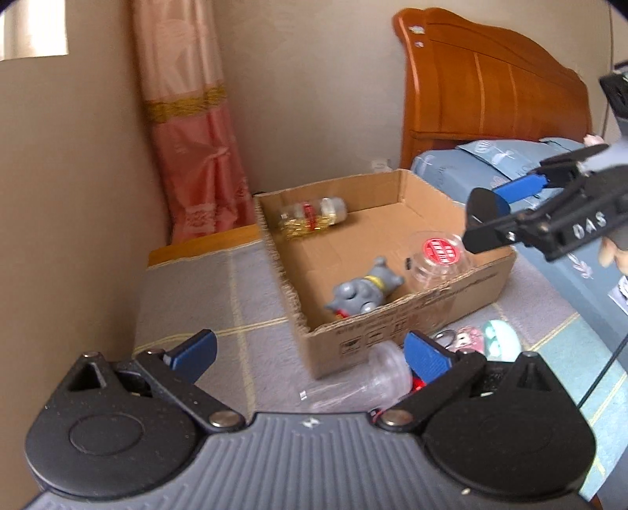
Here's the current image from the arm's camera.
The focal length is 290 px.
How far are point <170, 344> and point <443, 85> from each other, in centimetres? I get 118.3 centimetres.
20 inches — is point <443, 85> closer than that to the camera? No.
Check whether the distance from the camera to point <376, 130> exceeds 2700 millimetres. No.
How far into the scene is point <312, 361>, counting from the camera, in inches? Around 9.1 inches.
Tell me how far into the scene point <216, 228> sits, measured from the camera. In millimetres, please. It's about 781 millimetres away.
